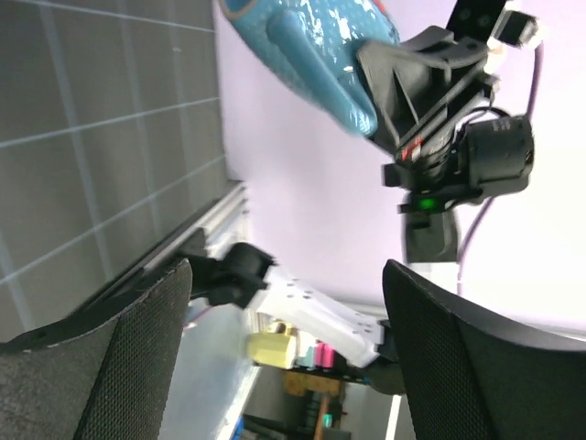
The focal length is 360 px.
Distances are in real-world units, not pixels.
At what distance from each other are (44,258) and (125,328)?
31.8 cm

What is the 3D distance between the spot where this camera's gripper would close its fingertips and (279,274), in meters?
0.378

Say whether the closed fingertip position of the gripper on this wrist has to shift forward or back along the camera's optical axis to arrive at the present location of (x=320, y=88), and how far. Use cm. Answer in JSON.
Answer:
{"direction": "forward", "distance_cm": 5.6}

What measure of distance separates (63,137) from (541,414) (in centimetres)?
40.7

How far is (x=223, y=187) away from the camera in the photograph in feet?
2.388

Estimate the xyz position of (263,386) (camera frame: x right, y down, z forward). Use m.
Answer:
(-0.319, 1.710, 3.729)

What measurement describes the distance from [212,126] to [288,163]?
0.589 ft

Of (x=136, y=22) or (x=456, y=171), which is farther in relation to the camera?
(x=136, y=22)

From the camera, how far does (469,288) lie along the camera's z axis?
776mm

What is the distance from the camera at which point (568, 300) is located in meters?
0.732

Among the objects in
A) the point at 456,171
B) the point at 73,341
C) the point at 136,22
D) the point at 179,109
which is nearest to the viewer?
the point at 73,341

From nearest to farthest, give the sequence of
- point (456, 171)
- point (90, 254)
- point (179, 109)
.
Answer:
1. point (456, 171)
2. point (90, 254)
3. point (179, 109)

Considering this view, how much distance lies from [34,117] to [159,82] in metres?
0.200

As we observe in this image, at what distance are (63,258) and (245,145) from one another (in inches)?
18.34

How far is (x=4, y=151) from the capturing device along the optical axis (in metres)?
0.293

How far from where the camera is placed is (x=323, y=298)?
1.742ft

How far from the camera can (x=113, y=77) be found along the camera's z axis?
1.318 ft

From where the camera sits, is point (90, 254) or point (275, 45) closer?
point (275, 45)

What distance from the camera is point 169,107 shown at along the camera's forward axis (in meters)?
0.513

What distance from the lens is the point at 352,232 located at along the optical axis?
2.587ft

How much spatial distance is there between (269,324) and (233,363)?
18.8 cm

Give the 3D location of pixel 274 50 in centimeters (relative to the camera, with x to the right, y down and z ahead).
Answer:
(-1.1, -9.8, 20.5)

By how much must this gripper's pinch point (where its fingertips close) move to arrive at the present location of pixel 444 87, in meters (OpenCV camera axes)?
(0.116, -0.119, 0.117)

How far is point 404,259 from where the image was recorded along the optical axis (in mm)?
401

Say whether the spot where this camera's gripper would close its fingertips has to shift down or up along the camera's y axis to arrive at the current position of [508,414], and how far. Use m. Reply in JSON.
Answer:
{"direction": "down", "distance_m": 0.018}

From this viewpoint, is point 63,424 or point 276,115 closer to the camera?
point 63,424

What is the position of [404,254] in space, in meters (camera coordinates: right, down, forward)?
(0.122, 0.036, 0.397)
